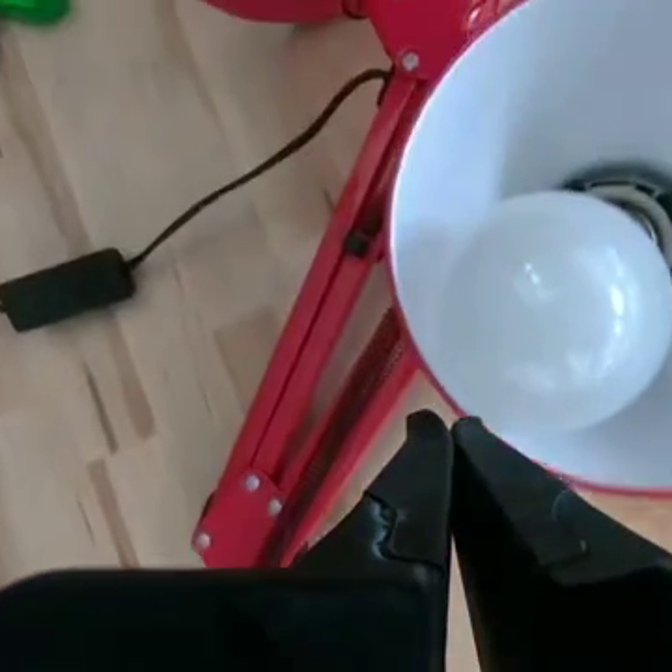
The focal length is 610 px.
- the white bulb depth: 13.8 cm
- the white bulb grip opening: 5.4 cm
